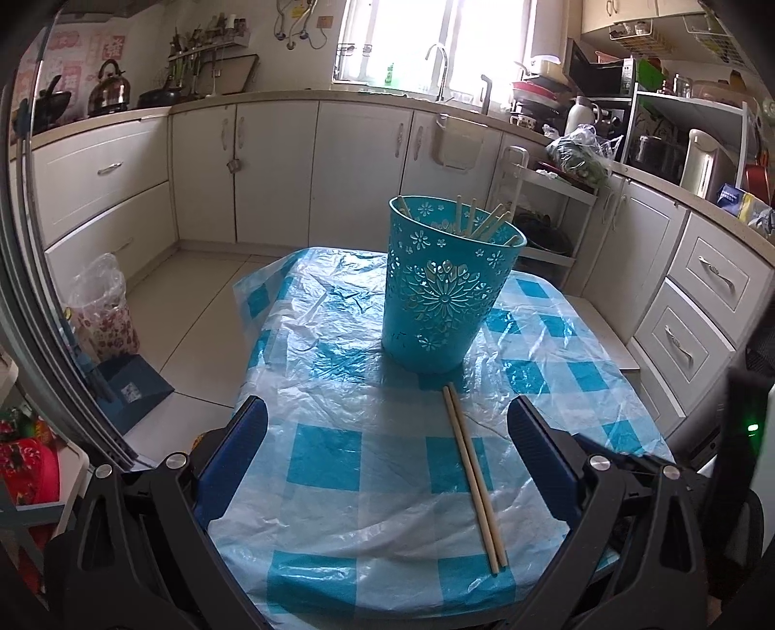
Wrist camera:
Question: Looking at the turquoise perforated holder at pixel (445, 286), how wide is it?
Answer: 117 mm

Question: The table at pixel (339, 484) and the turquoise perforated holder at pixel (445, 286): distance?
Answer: 191 mm

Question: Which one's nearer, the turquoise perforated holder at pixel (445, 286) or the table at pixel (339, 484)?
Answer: The table

